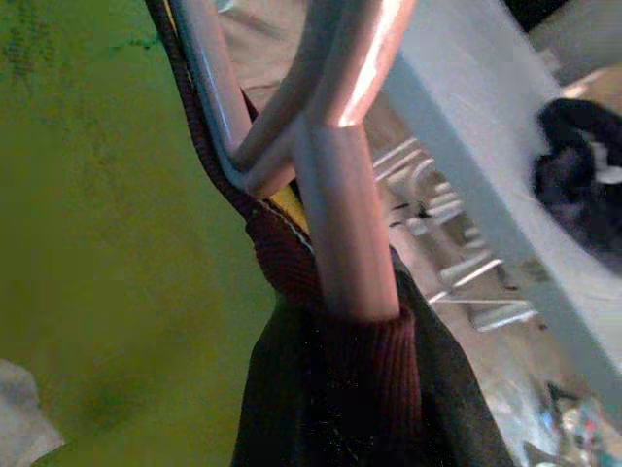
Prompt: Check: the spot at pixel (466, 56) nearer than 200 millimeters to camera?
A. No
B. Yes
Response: A

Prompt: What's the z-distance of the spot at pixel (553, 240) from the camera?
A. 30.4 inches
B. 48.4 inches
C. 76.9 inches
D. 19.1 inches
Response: D

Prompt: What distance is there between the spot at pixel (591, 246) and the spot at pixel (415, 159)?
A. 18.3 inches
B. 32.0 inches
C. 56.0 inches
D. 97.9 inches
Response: A

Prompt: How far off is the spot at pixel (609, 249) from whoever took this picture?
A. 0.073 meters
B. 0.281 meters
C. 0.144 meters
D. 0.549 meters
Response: D

